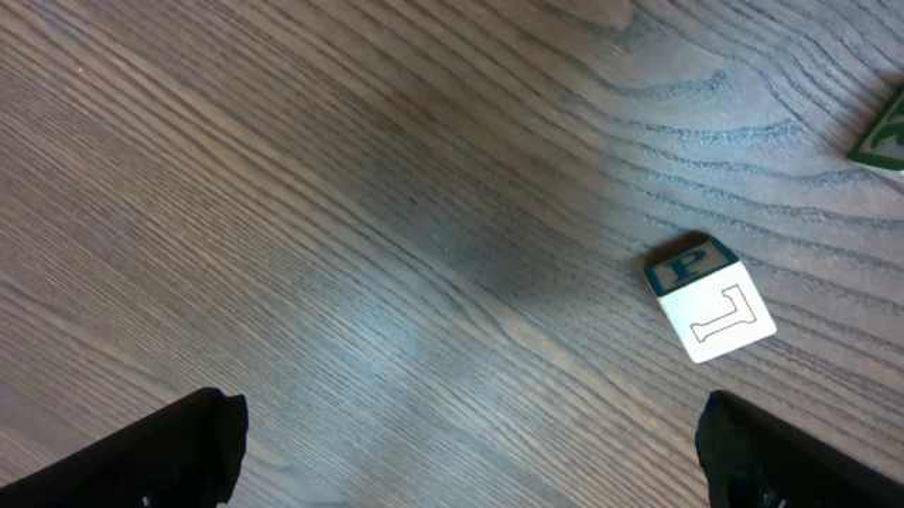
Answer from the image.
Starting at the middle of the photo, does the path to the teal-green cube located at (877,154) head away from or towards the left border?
away from
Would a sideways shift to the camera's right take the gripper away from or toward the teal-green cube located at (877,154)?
toward
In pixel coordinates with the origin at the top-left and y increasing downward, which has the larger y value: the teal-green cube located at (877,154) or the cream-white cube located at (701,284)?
the cream-white cube
